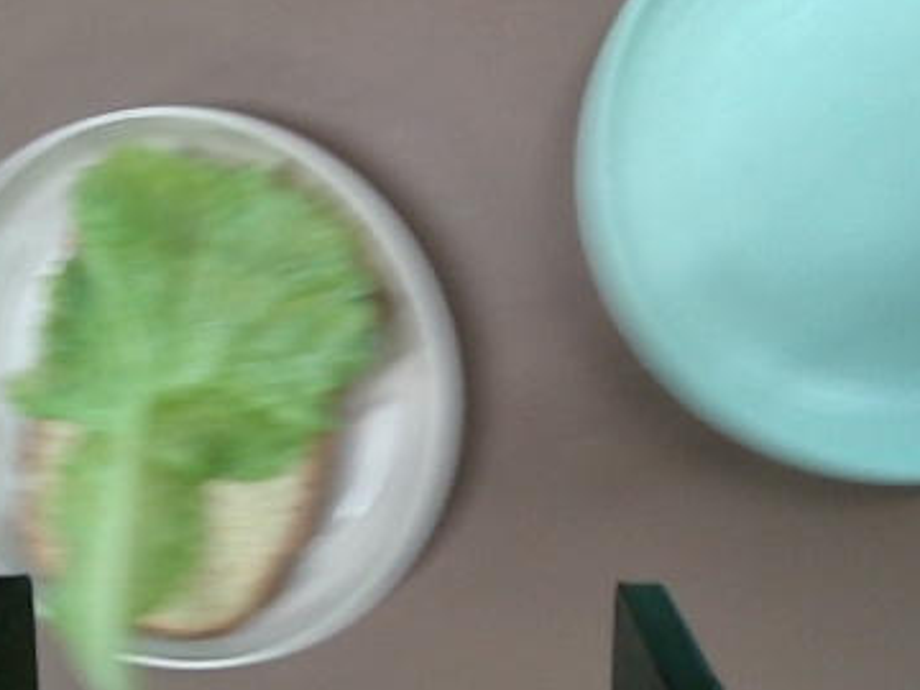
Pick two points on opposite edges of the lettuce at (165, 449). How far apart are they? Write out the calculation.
Physical size ~ 17.4 cm
Edges: (88, 686), (258, 169)
Apparent size = sqrt((258 - 88)**2 + (686 - 169)**2) = 544 px
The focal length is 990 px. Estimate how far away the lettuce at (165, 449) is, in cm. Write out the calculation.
Distance = focal length * physical size / apparent size = 990 * 17.4 / 544 = 31.7 cm
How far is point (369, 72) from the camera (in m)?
0.354
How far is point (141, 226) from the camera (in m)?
0.329
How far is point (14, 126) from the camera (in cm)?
38.0
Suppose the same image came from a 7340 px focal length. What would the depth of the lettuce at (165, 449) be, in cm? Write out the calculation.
Distance = focal length * physical size / apparent size = 7340 * 17.4 / 544 = 234.8 cm
